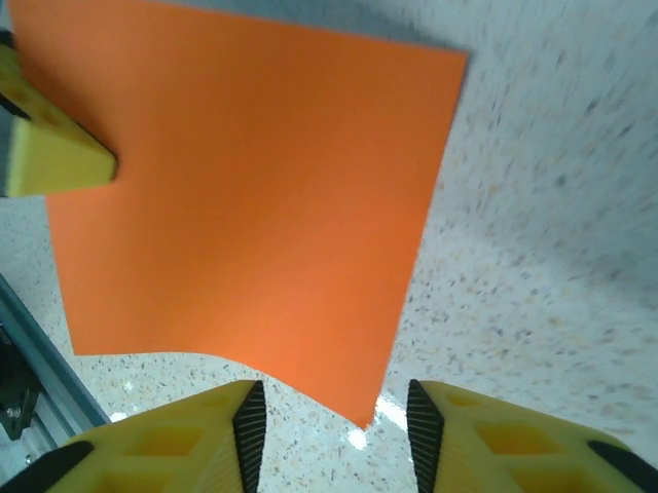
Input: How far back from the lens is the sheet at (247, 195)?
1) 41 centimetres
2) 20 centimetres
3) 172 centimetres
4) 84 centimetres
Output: 2
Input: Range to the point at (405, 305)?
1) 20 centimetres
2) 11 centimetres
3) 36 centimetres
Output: 1
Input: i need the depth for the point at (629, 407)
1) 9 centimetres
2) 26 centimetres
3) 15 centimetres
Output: 3
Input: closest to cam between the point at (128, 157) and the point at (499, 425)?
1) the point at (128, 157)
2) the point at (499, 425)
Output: 2
